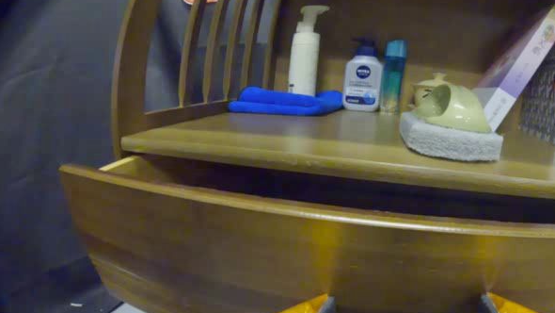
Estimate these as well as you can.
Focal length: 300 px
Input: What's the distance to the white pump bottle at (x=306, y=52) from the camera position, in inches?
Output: Depth: 17.8 inches.
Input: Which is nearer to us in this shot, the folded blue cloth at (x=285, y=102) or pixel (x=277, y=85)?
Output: The folded blue cloth at (x=285, y=102) is closest.
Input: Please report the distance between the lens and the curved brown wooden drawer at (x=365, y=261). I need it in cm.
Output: About 12.3 centimetres.
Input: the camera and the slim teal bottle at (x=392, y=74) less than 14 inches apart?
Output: No.
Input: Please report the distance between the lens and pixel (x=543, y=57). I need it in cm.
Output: Around 24.5 centimetres.
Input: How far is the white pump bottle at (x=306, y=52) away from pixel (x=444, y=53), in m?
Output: Estimated: 0.232 metres.
